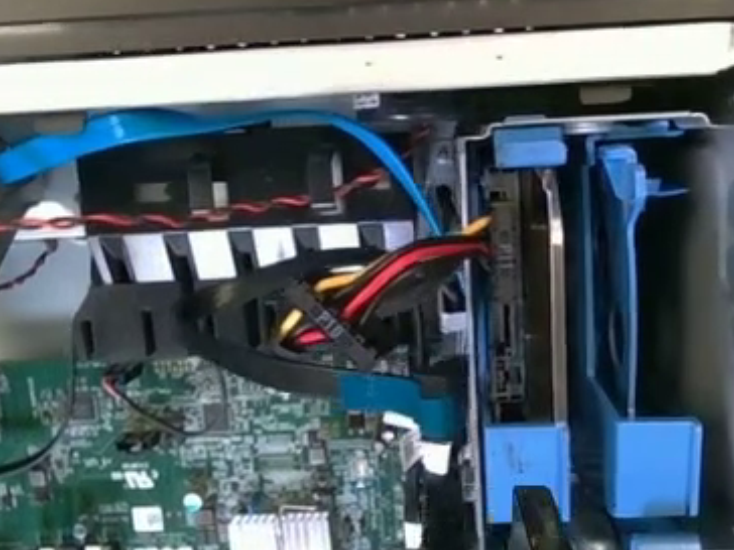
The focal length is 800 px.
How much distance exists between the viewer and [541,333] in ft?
0.647

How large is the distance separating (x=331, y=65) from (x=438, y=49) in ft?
0.076

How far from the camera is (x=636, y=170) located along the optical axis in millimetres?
193

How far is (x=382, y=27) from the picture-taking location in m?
0.171

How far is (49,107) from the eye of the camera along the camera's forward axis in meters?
0.181

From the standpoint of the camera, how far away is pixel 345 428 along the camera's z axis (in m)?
0.349

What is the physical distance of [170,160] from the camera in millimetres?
247

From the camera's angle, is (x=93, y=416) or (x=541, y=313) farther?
(x=93, y=416)

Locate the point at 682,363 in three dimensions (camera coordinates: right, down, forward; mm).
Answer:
(99, 28, 242)

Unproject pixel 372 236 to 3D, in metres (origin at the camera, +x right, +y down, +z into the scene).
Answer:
(0.002, -0.012, 0.250)

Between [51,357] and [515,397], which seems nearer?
[515,397]

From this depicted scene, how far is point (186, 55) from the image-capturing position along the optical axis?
0.176 meters

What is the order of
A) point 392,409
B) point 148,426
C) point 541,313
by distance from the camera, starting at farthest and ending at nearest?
point 148,426 → point 541,313 → point 392,409

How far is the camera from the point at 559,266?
19.8cm

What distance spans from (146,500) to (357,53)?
26.1cm

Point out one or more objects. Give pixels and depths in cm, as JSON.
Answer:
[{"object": "disk", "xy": [537, 311], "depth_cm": 19.7}]

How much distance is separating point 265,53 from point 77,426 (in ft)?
0.795

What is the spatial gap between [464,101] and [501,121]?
1.0 centimetres
